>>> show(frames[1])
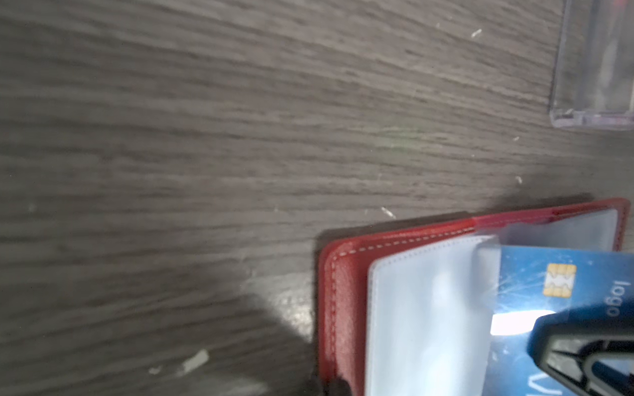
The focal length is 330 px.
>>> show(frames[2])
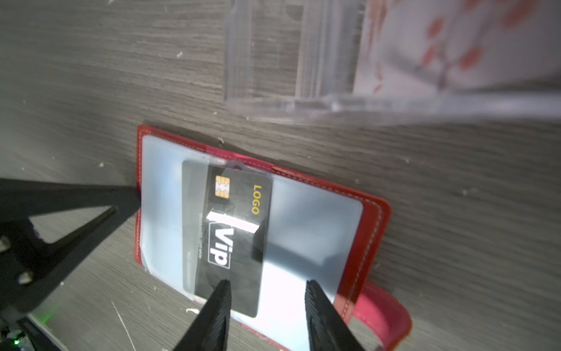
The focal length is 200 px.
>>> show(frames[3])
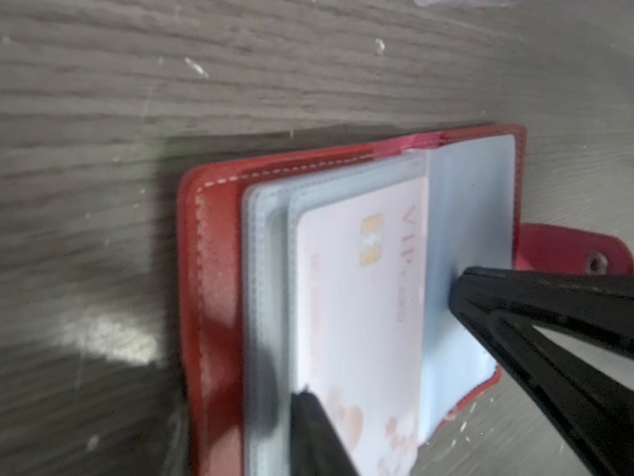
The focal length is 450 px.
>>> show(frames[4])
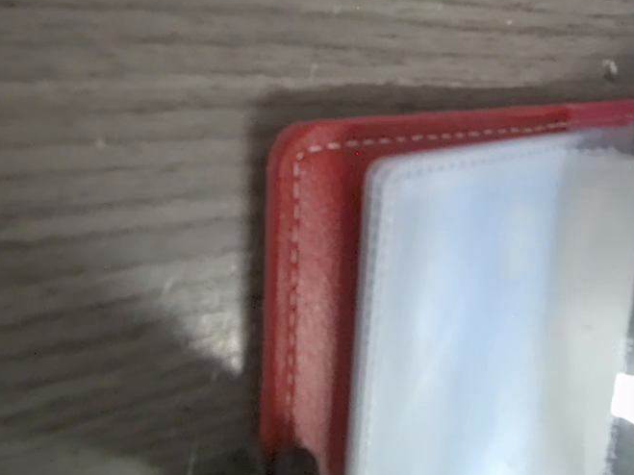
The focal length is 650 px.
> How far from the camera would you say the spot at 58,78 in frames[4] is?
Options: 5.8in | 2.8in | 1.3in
2.8in
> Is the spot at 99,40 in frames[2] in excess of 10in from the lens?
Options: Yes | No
No
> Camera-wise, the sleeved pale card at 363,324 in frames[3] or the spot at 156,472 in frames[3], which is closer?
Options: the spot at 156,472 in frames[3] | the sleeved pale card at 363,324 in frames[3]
the spot at 156,472 in frames[3]
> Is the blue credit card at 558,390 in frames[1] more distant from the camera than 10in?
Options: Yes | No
No
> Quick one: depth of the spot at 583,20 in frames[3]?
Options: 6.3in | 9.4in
9.4in
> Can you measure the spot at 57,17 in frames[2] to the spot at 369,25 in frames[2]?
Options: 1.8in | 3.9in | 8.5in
8.5in
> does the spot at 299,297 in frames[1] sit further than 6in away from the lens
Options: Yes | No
No
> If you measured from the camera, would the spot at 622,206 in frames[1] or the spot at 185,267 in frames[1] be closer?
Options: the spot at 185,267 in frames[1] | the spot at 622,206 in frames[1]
the spot at 185,267 in frames[1]
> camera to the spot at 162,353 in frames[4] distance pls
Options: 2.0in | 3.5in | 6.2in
3.5in
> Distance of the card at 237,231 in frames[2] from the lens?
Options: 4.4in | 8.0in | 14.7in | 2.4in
4.4in
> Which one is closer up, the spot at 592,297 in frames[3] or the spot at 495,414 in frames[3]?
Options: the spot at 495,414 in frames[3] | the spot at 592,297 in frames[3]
the spot at 592,297 in frames[3]
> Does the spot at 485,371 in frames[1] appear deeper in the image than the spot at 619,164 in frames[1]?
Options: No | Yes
No
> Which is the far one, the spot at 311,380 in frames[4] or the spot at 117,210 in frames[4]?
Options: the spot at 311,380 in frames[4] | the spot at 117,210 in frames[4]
the spot at 311,380 in frames[4]
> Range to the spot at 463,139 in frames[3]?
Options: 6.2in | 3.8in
6.2in
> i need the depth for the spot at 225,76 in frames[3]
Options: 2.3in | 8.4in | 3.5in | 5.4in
3.5in
